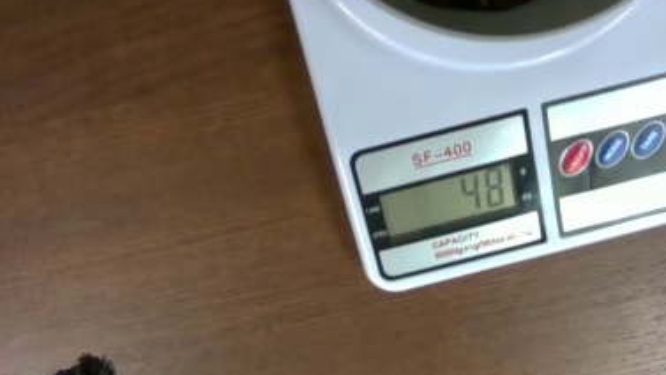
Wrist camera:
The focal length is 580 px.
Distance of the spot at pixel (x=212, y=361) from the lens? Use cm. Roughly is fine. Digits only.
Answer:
26
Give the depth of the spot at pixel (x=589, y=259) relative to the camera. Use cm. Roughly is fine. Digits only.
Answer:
24
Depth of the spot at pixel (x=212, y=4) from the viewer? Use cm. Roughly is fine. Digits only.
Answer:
23
